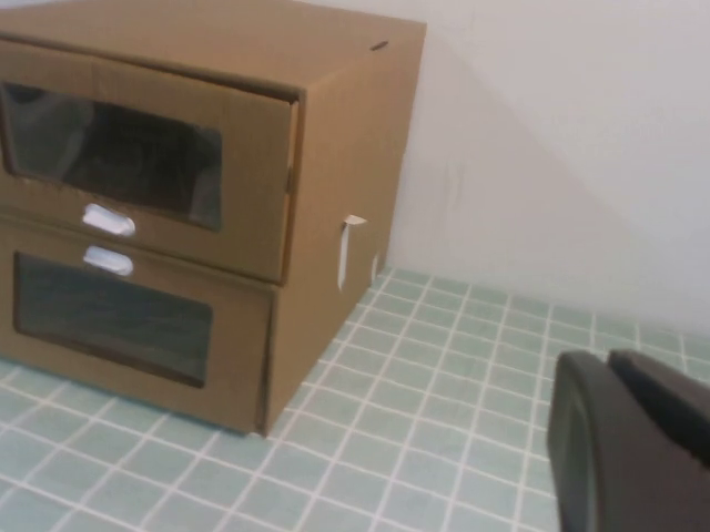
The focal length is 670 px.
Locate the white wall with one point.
(577, 132)
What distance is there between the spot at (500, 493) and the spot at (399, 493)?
79 millimeters
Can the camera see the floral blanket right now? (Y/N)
N
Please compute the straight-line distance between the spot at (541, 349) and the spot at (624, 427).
642 millimeters
